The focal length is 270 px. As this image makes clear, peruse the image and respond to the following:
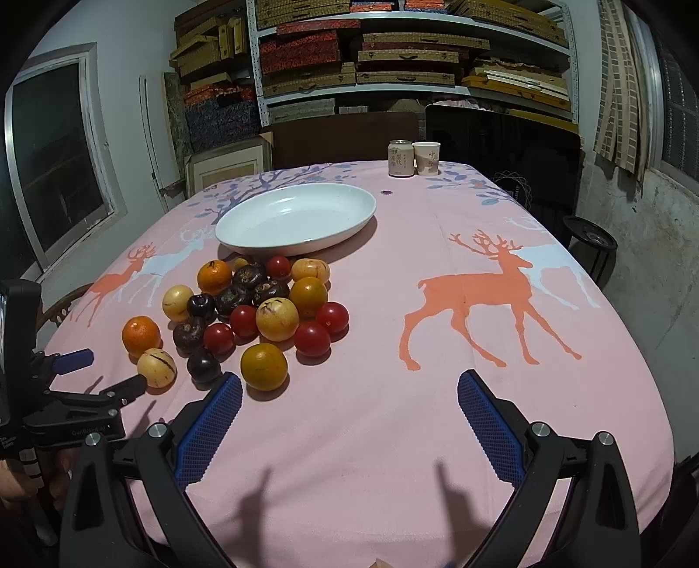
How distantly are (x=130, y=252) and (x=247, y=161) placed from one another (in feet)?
3.907

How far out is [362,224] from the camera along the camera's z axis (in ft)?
1.154

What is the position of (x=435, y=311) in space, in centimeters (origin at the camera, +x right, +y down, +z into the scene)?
(8.2, 1.3, 25.3)

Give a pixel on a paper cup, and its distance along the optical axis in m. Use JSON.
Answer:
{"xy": [426, 158], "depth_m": 0.582}

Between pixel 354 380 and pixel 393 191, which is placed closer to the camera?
pixel 354 380

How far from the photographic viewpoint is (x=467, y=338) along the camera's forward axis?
22.2 centimetres

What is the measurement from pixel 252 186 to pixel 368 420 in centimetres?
68.5

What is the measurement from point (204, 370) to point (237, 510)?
0.116m

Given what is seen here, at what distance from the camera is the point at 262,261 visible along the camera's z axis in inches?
13.08

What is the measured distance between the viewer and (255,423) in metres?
0.177

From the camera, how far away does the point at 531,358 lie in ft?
0.634

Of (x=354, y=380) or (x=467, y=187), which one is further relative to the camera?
(x=467, y=187)

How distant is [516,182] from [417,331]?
1.464 m

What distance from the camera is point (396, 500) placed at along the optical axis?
0.419 ft

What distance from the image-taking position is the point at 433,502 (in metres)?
0.123

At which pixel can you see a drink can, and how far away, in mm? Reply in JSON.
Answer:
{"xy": [400, 158], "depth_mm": 582}

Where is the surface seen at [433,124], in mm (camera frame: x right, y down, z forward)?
(417, -885, 1122)

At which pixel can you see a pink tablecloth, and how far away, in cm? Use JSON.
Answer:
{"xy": [393, 393], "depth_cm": 19.0}

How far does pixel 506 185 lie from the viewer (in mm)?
1226

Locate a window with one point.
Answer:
[57,166]

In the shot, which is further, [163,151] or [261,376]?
[163,151]
